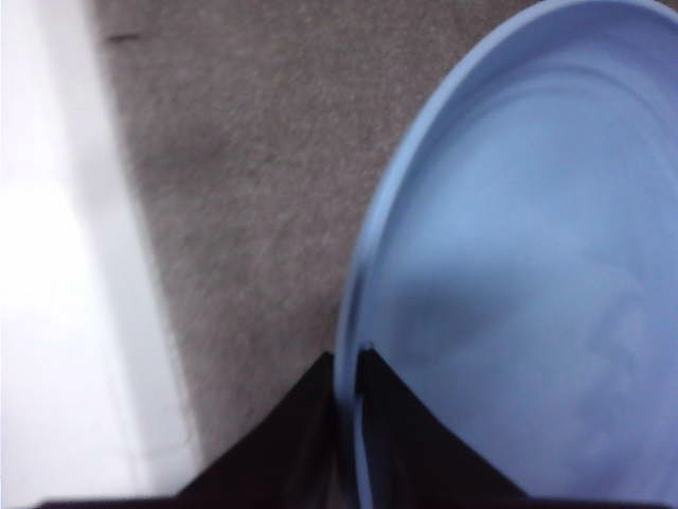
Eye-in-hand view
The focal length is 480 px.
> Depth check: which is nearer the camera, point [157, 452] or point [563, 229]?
Point [157, 452].
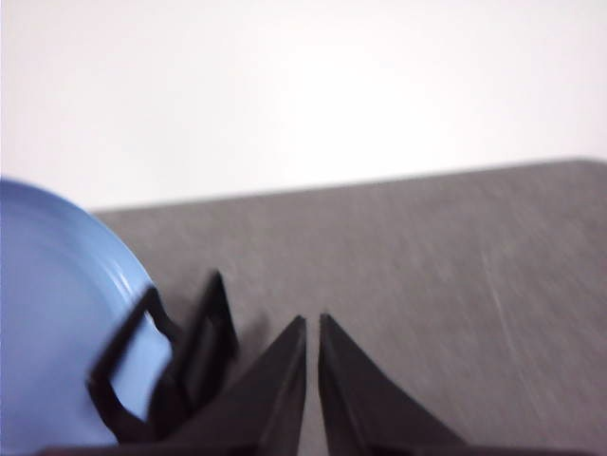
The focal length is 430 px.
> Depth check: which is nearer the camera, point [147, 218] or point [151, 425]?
Point [151, 425].
